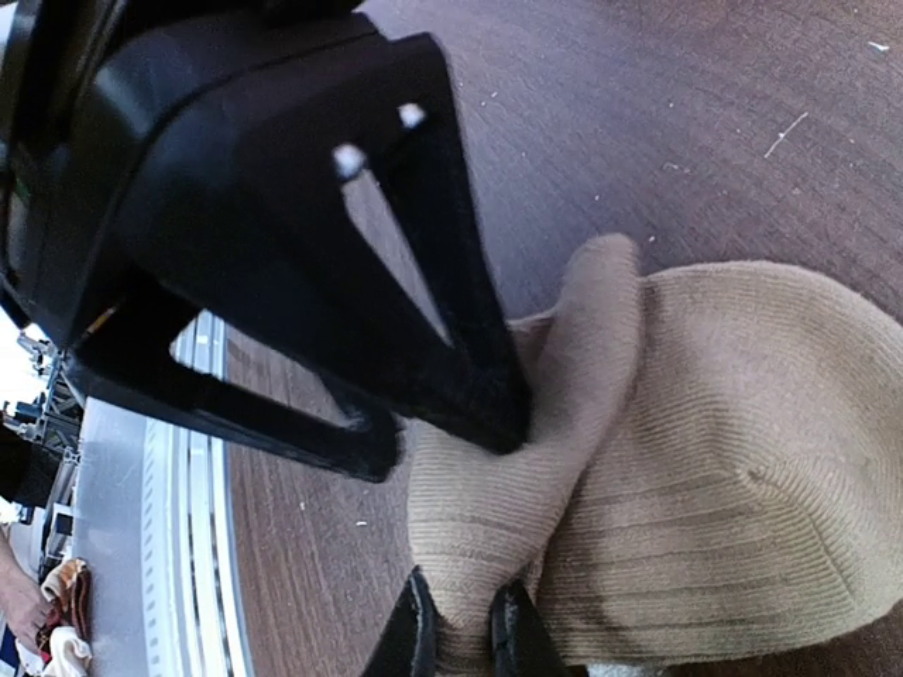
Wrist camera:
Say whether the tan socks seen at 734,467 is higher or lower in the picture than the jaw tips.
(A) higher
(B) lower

A

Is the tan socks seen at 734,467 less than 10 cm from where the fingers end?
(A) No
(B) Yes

B

